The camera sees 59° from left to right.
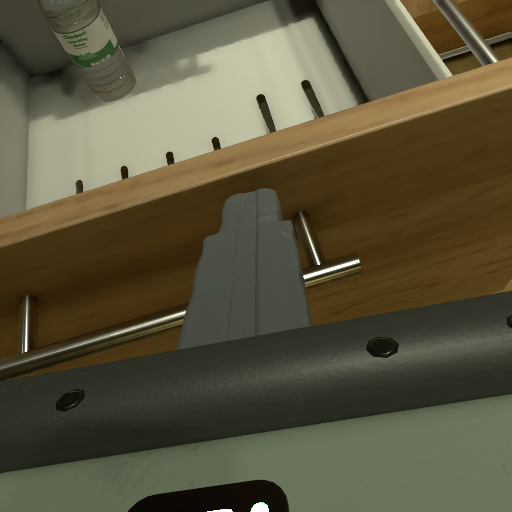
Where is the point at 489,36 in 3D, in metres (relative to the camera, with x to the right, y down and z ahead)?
(0.410, -0.385, 0.789)

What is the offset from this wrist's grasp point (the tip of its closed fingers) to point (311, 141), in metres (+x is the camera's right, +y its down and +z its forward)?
(0.025, -0.037, 0.021)

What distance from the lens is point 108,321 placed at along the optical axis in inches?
11.88

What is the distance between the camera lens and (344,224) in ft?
0.873

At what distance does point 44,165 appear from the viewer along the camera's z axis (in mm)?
595

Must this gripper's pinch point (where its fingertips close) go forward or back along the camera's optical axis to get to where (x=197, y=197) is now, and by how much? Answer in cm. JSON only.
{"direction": "forward", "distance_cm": 2.9}

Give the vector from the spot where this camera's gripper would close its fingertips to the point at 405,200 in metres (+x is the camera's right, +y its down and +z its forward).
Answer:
(0.086, -0.017, 0.074)

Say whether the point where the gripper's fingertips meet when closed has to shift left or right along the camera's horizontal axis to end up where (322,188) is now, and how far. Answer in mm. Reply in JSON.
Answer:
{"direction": "right", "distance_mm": 34}

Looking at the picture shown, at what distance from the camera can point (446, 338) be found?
6.6 cm

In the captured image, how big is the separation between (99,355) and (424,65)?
1.145 ft

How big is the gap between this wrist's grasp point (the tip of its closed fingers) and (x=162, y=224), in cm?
6.2

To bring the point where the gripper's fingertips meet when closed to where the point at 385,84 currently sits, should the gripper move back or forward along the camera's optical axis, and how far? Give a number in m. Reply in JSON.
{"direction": "forward", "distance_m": 0.286}

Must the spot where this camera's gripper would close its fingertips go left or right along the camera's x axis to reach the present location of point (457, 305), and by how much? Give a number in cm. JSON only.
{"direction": "right", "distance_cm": 3.3}

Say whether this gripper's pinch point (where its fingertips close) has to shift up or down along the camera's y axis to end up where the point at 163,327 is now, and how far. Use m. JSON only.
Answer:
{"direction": "down", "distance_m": 0.052}

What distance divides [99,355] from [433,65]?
349mm

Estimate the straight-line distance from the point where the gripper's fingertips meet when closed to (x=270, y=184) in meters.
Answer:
0.039

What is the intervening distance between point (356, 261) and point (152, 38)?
60.4 centimetres

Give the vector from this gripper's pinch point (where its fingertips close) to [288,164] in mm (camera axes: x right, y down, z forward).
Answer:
(15, -27, 24)

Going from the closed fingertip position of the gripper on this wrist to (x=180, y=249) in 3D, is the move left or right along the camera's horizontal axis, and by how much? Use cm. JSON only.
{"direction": "left", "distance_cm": 4.2}

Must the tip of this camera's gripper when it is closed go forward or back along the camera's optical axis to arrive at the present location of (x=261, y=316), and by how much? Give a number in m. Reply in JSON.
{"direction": "back", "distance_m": 0.085}
